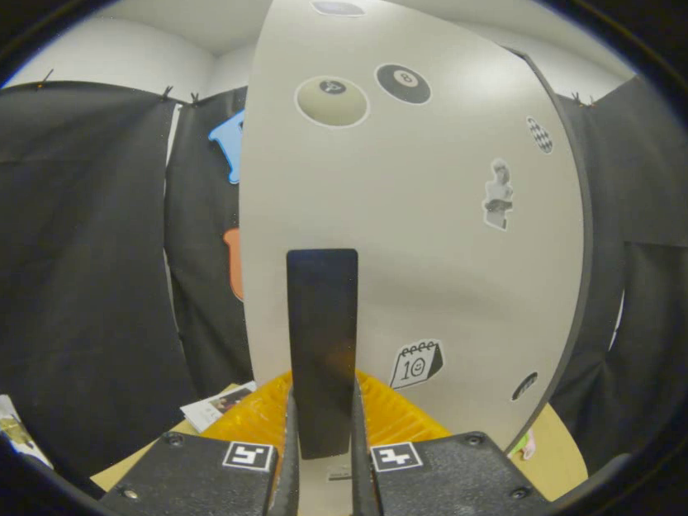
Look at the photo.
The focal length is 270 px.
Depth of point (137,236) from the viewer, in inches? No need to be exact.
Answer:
33 in
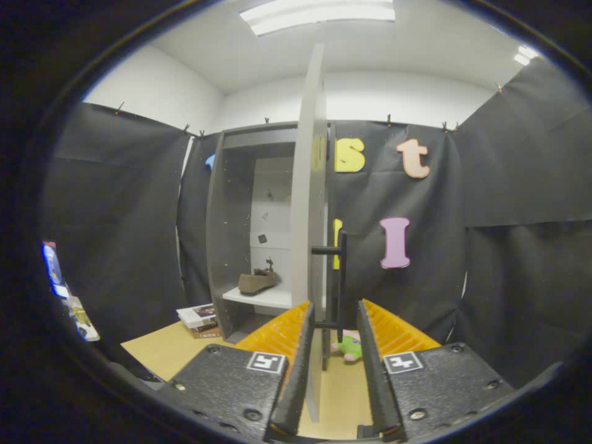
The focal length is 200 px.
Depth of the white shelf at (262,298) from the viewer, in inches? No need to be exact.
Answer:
24 in
